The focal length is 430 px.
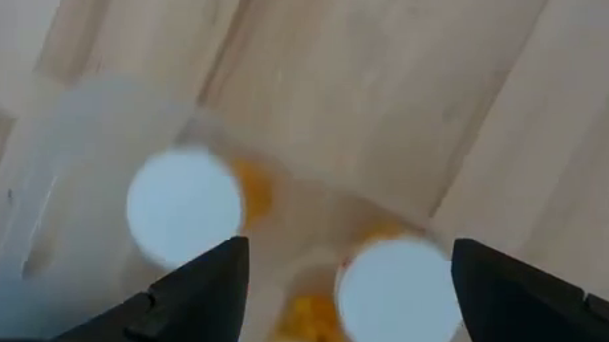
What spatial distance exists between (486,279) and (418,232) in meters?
0.136

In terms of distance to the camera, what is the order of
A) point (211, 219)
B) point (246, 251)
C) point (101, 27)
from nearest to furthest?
point (246, 251) → point (211, 219) → point (101, 27)

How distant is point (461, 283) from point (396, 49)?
0.481 feet

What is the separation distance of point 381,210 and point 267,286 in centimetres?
7.4

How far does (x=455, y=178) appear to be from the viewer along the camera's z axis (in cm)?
21.5

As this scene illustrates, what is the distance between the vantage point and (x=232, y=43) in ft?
0.744

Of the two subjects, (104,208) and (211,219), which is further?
(104,208)

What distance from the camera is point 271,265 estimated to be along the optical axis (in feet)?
0.758

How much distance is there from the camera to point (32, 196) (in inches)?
9.79

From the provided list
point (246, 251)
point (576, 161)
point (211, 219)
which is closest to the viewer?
point (246, 251)

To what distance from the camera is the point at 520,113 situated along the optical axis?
0.209 m

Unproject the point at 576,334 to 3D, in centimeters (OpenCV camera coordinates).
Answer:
(4.0, 2.4, 6.1)

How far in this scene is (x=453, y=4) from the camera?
210mm

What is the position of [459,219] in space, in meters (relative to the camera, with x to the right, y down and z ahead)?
(0.079, 0.025, 0.216)

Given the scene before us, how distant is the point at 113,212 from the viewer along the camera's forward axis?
242mm

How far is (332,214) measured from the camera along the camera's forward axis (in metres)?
0.225

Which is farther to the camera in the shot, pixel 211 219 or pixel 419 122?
pixel 419 122

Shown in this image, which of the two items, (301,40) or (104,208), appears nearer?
(301,40)

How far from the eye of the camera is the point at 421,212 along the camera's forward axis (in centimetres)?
21.8

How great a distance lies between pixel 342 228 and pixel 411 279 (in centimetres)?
7.6

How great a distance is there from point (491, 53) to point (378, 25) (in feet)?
0.187

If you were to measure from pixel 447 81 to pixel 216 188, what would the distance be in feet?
0.418

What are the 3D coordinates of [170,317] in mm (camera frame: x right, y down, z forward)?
(-20, 22, 65)
